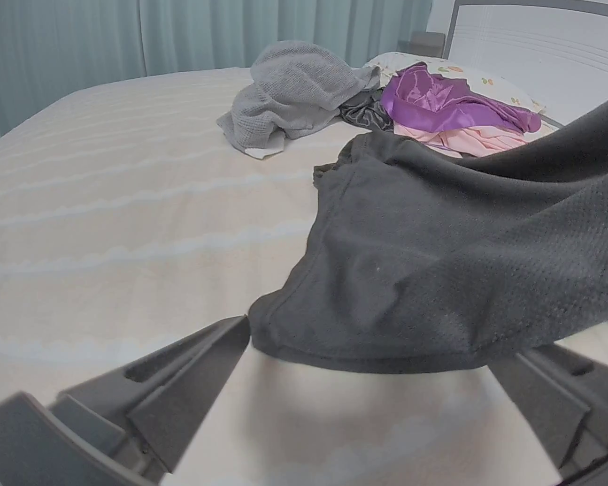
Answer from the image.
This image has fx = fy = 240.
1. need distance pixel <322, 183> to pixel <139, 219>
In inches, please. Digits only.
6.5
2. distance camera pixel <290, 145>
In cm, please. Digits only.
30.1
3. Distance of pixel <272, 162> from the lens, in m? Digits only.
0.268
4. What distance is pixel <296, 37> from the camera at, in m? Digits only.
1.062
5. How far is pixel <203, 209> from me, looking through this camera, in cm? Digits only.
20.9
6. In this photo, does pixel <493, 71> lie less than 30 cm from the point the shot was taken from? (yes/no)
No
